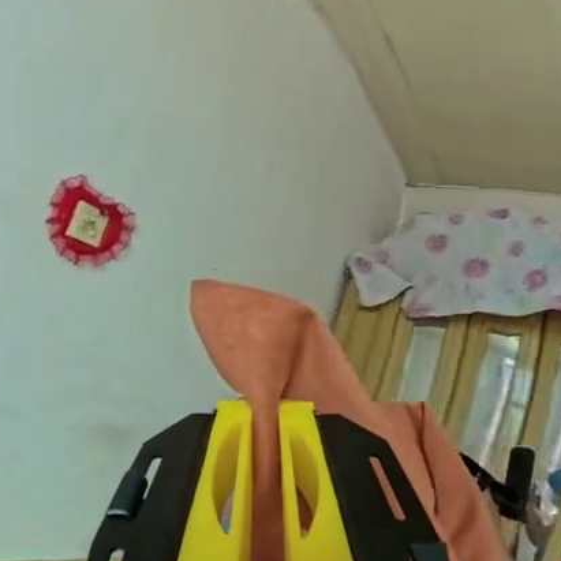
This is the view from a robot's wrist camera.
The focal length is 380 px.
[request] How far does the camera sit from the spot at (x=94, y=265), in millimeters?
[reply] roughly 1094 millimeters
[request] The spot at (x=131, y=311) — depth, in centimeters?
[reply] roughly 119.6 centimeters
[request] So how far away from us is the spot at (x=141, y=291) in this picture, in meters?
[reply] roughly 1.223 meters
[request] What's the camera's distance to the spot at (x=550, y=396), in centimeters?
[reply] roughly 149.1 centimeters
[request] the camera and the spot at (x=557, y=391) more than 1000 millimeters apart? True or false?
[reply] true
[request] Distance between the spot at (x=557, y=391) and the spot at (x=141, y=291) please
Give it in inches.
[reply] roughly 71.8 inches
